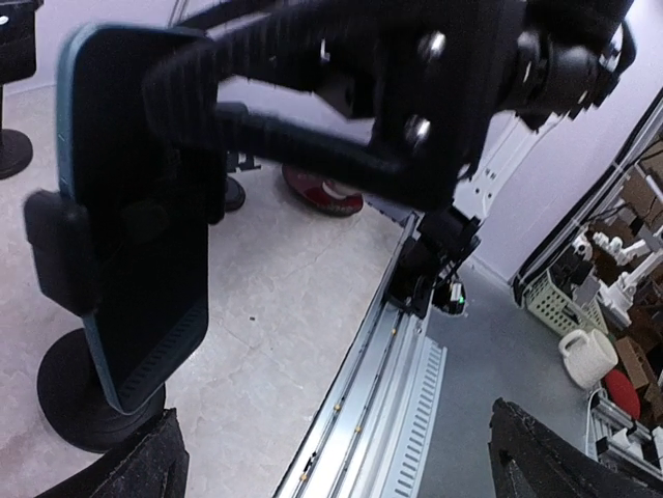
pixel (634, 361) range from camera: 2.043 metres.
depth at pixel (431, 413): 0.391 metres.
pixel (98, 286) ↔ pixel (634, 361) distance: 3.194 metres.
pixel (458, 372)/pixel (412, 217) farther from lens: Pixel (412, 217).
